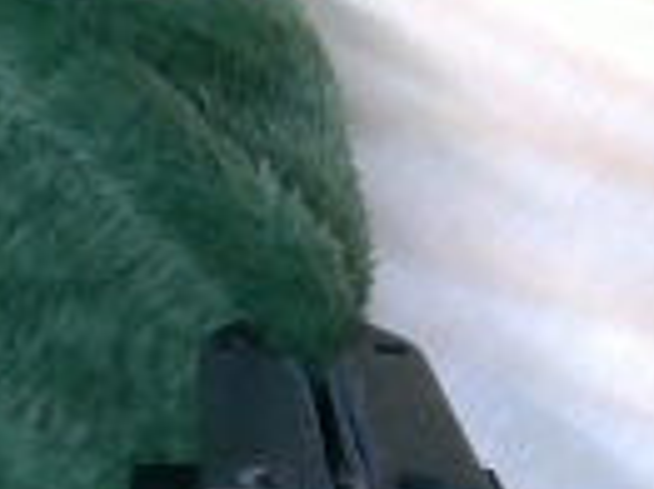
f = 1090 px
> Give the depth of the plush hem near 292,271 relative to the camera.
Approximately 0.100 meters
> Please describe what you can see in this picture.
Dark gripper jaws are at a fold of fuzzy green fabric, with a blurry, pale whitish surface to the right.
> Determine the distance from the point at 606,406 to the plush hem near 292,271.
Approximately 0.054 meters
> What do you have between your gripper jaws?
A fold of green plush fabric
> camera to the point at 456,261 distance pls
Approximately 0.146 meters
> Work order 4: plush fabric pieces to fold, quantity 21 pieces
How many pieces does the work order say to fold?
21 pieces
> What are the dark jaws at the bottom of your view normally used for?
Grasping and holding things
